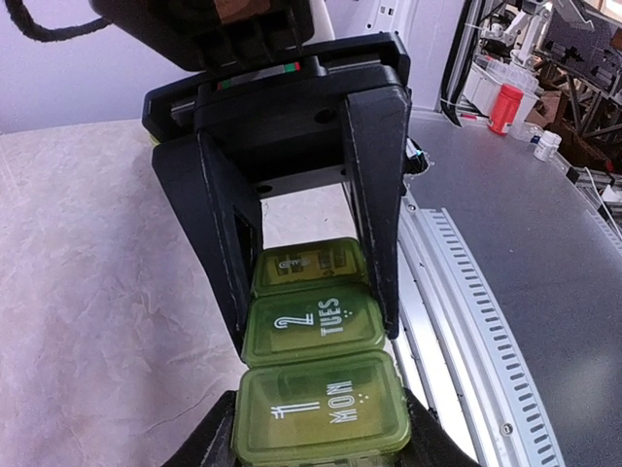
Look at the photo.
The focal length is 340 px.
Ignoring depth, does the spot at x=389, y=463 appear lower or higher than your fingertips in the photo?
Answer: lower
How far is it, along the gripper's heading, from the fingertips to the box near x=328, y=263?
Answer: ~1.5 inches
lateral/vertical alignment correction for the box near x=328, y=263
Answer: 0.2 inches to the right; 1.1 inches up
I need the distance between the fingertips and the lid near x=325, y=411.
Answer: ~1.0 inches
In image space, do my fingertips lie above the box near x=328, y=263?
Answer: no
